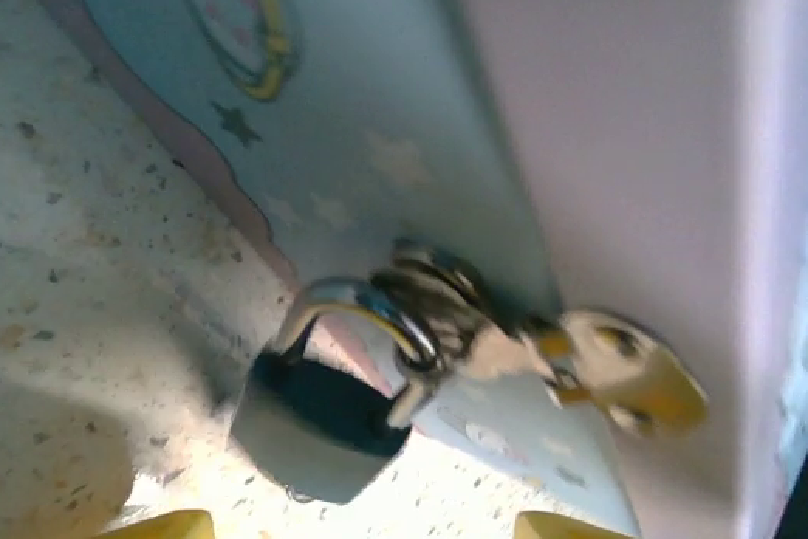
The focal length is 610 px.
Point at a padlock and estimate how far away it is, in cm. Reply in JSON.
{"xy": [318, 431], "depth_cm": 8.4}
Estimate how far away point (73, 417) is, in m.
0.086
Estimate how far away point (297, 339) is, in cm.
8.6
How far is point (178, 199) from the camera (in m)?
0.089
